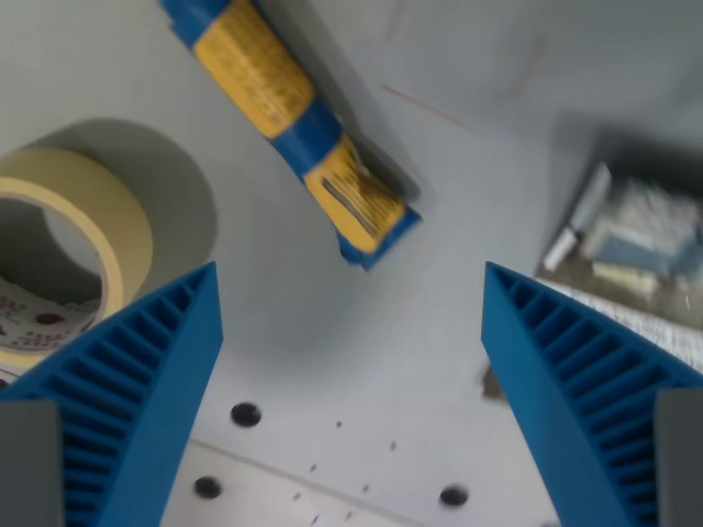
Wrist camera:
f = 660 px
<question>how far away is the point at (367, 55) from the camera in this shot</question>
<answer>The distance from the camera to the point at (367, 55) is 30.8 cm.</answer>
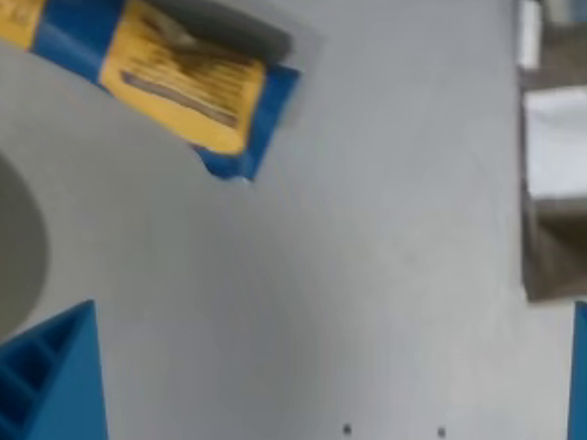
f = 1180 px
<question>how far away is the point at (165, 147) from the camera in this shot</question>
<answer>The distance from the camera to the point at (165, 147) is 40.7 cm.</answer>
